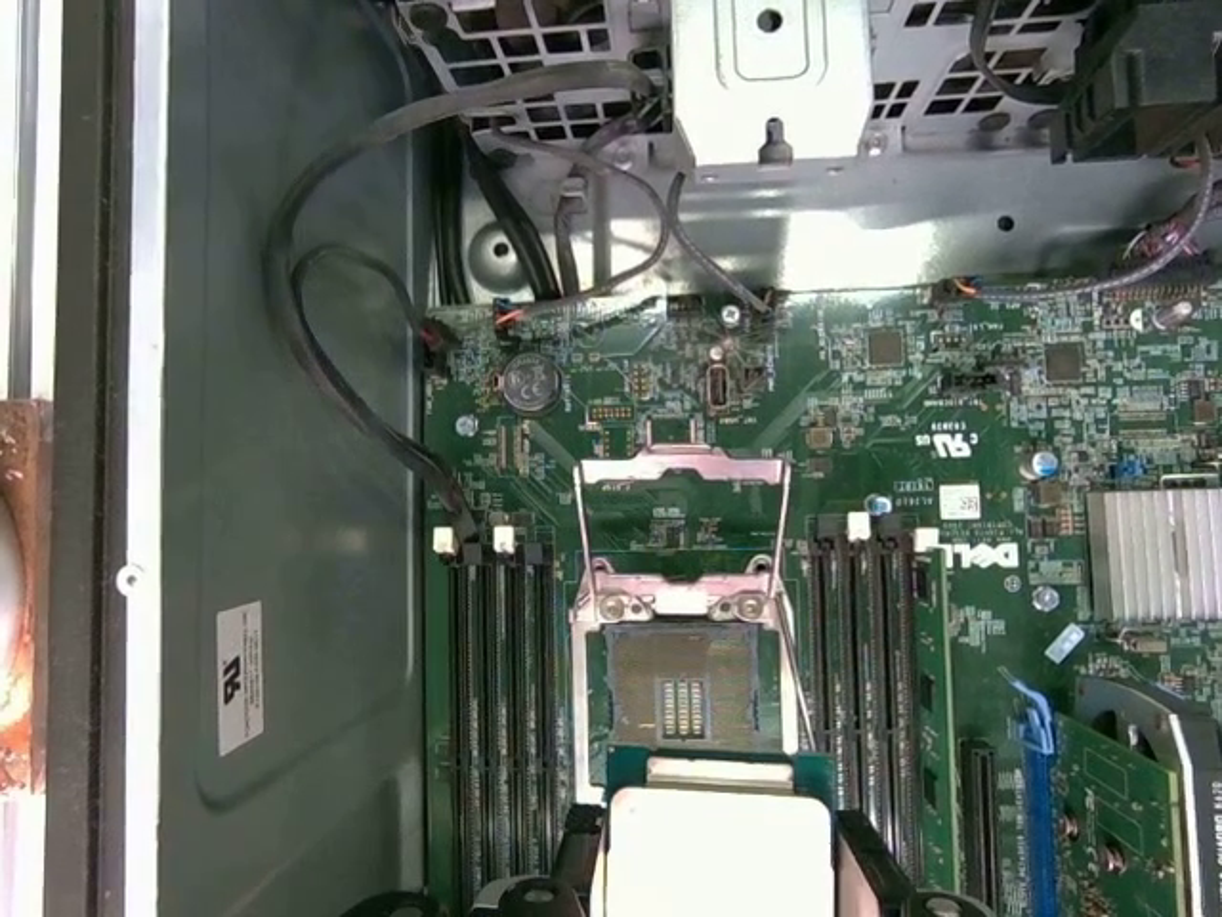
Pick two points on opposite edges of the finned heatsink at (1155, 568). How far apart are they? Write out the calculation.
Physical size ≈ 4.2 cm
Edge pixels: (1153, 489), (1157, 620)
Apparent size = √((1157 − 1153)² + (620 − 489)²) = 131 px
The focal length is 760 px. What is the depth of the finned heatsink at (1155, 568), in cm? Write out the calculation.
Depth = focal length × physical size / apparent size = 760 × 4.2 / 131 = 24.4 cm
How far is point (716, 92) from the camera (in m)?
0.186
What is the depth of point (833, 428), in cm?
25.9
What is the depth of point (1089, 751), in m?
0.215
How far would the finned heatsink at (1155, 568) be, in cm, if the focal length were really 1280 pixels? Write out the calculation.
Depth = focal length × physical size / apparent size = 1280 × 4.2 / 131 = 41.0 cm
